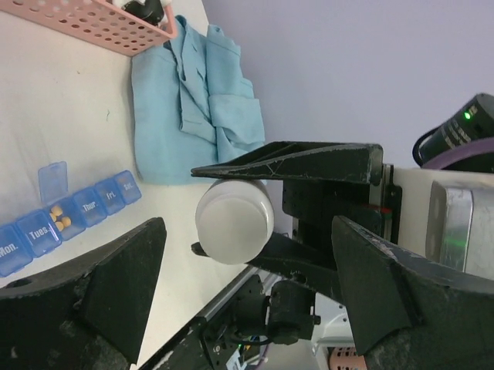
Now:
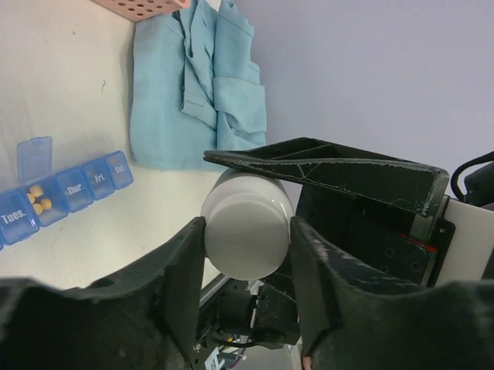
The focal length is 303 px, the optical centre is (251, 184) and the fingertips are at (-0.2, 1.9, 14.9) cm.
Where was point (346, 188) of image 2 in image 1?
[308, 175]
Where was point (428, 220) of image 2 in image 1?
[379, 188]
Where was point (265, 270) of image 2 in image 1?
[251, 253]
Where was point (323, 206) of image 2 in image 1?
[302, 197]
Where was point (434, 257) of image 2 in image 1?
[390, 217]
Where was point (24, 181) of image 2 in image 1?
[46, 202]
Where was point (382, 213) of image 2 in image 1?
[347, 191]
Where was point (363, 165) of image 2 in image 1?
[317, 154]
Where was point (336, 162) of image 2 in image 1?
[296, 156]
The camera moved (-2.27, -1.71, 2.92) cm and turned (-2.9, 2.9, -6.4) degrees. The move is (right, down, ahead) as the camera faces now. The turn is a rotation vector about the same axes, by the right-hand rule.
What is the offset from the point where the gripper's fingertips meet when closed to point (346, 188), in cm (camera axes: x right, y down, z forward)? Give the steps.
In image 1: (308, 175)
Lens distortion: small
Corrected for the turn = (308, 175) rotated by (2.9, -2.9, 6.4) degrees = (294, 165)
Disparity in x = 294 - 346 = -52 px
Pixels from centre = 294 - 251 = 43 px
Depth = (focal length * move right - pixels from centre * move ahead) / disparity = (303 * (-2.27) - 43 * 2.92) / (-52) = (-687.81 - 125.56) / (-52) = -813.37 / (-52) = 15.6 cm
Right of the camera = (x - centre x) * depth / focal length = (346 - 251) * 15.6 / 303 = 4.9 cm
Down from the camera = (y - centre y) * depth / focal length = (188 - 184) * 15.6 / 303 = 0.2 cm
Offset = (right, down, depth) - fingertips = (4.9, 0.2, 15.6) - (-0.2, 1.9, 14.9) = (5.1, -1.7, 0.7) cm
Between the fingers? no
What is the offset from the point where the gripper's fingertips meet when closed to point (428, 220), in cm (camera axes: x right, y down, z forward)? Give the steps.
In image 1: (379, 188)
Lens distortion: small
Corrected for the turn = (379, 188) rotated by (2.9, -2.9, 6.4) degrees = (361, 186)
Disparity in x = 361 - 428 = -67 px
Pixels from centre = 361 - 251 = 110 px
Depth = (focal length * move right - pixels from centre * move ahead) / disparity = (303 * (-2.27) - 110 * 2.92) / (-67) = (-687.81 - 321.2) / (-67) = -1009.01 / (-67) = 15.1 cm
Right of the camera ≈ 9.0 cm
Down from the camera ≈ 1.8 cm
Offset = (right, down, depth) - fingertips = (9.0, 1.8, 15.1) - (-0.2, 1.9, 14.9) = (9.2, -0.1, 0.2) cm
Between the fingers? no
